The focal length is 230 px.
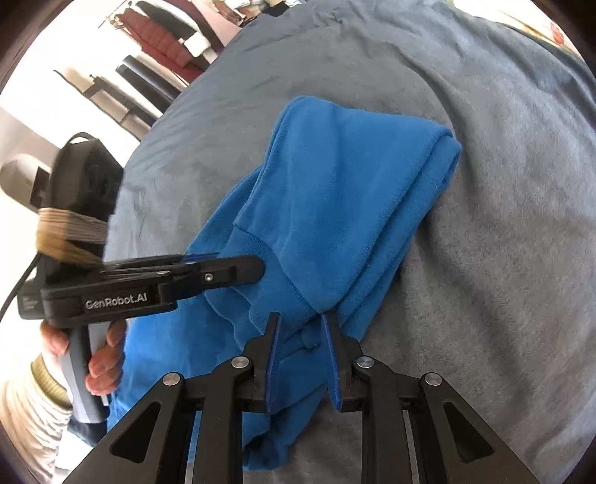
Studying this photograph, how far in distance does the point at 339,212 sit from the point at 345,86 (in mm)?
176

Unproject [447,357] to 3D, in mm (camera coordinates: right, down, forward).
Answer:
(66, 47, 83)

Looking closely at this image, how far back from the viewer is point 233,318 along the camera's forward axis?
0.143 metres

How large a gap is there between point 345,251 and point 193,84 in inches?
43.13

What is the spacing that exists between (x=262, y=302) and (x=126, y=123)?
5.532 feet

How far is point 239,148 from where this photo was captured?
0.250 metres

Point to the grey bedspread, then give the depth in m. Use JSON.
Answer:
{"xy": [484, 224], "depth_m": 0.093}

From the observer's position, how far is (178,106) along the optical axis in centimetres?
65.3

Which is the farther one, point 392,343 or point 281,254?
point 281,254

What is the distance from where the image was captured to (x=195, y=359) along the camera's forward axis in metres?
0.153

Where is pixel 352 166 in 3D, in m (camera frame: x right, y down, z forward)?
(0.029, -0.051, 0.126)

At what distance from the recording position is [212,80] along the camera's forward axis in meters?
0.550

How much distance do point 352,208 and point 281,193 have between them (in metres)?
0.048

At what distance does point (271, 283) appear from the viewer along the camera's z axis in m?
0.130

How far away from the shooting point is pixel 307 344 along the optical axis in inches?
4.76

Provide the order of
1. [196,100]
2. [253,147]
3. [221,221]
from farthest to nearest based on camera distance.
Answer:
[196,100] → [253,147] → [221,221]

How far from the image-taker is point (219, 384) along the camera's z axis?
6.2cm

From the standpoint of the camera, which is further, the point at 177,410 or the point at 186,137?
the point at 186,137
